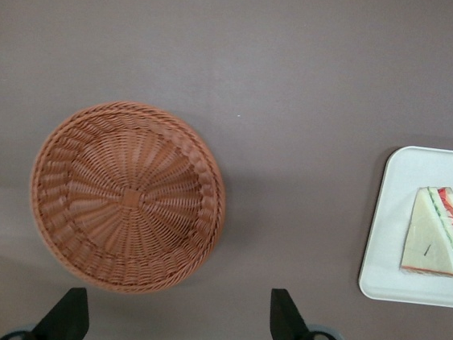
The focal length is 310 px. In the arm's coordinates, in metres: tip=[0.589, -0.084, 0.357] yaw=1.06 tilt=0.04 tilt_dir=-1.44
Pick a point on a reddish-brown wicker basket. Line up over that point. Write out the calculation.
Reddish-brown wicker basket: pixel (128, 196)
Where the gripper would land: (202, 187)
Gap right in the image ≈ -0.121 m
Gap up in the image ≈ -0.016 m
Image right, in the arm's axes = (cos(yaw), sin(yaw)) = (cos(1.06), sin(1.06)) = (0.489, 0.872)
Image up, in the arm's axes = (-sin(yaw), cos(yaw)) = (-0.872, 0.489)
Move = gap right × image right + gap up × image up = -0.121 × (0.489, 0.872) + (-0.016) × (-0.872, 0.489) = (-0.045, -0.113) m
Goal = tip + move = (0.589, -0.084) + (-0.045, -0.113) = (0.544, -0.197) m
Length of the move = √((-0.045)² + (-0.113)²) = 0.122 m
Lined up before moving (within 0.02 m)? 0.122 ≥ 0.02, so no
